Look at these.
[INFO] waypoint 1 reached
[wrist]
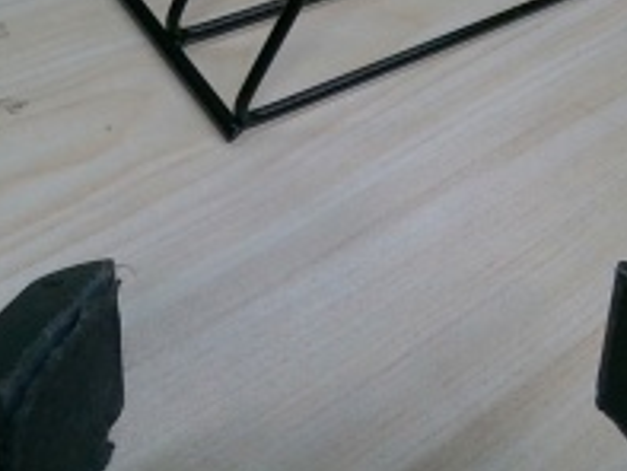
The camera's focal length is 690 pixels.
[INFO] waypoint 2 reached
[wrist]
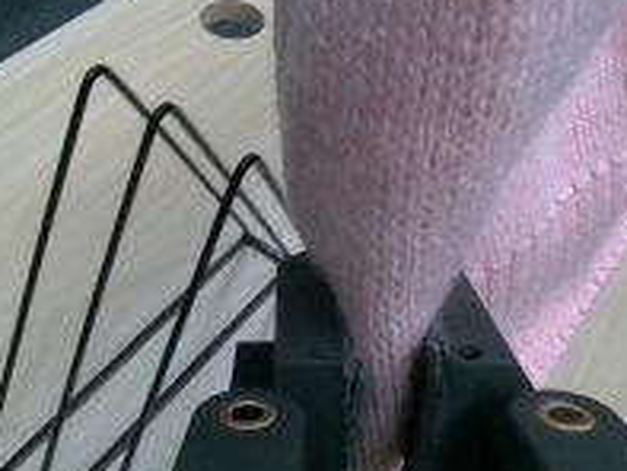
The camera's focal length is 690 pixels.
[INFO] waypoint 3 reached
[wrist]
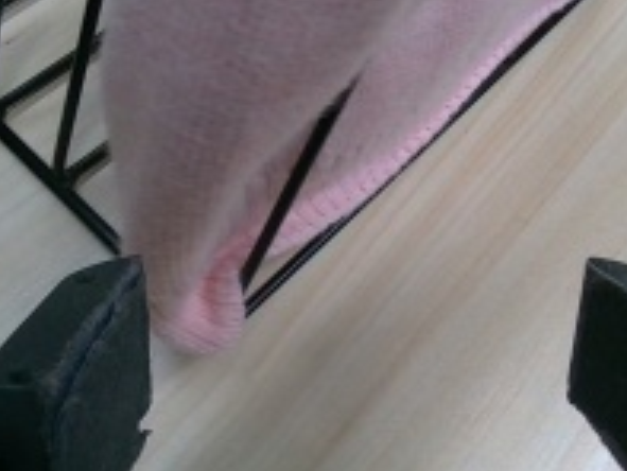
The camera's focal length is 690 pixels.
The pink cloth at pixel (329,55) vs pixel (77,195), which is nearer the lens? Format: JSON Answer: {"value": "pink cloth at pixel (329,55)"}
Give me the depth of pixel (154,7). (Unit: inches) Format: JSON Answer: {"value_in": 3.6}
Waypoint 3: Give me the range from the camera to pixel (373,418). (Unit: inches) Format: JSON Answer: {"value_in": 7.0}
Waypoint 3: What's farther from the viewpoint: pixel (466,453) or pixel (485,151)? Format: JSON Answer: {"value": "pixel (485,151)"}
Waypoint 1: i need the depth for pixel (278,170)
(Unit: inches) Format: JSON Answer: {"value_in": 6.6}
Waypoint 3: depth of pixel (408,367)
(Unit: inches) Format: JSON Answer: {"value_in": 7.3}
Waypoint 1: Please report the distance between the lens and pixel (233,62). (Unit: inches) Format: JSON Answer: {"value_in": 7.3}
